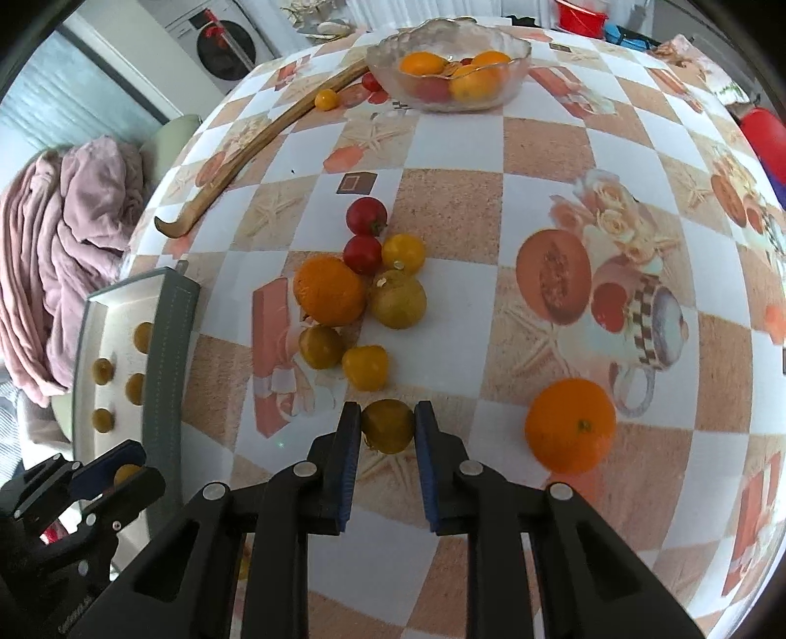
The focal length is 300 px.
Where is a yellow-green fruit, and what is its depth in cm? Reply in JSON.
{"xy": [397, 294], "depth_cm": 12.9}
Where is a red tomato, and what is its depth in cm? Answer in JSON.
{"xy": [367, 214], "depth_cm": 15.2}
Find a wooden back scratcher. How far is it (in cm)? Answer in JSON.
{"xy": [195, 209], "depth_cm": 23.4}
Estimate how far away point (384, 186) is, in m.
0.18
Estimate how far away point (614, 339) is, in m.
0.12
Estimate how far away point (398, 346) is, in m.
0.15
